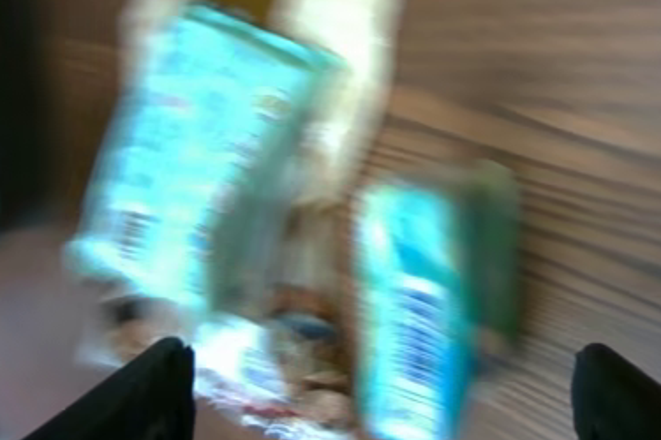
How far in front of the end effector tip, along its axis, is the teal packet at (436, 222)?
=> ~5.6 cm
